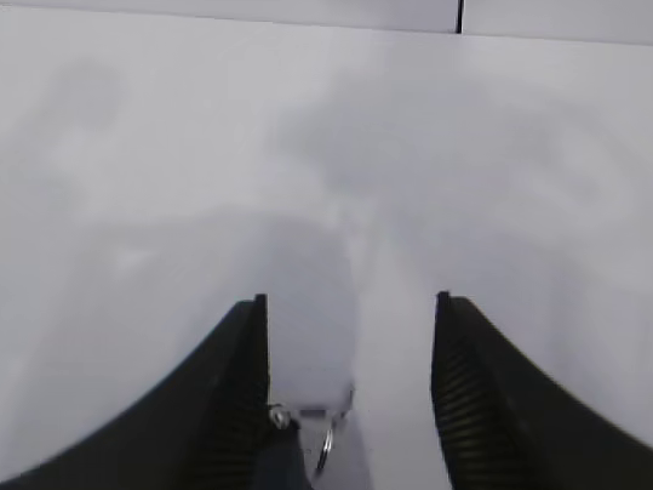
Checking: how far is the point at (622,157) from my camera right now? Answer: roughly 31.5 cm
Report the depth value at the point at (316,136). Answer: roughly 35.2 cm
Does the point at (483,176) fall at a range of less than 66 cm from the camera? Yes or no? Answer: yes
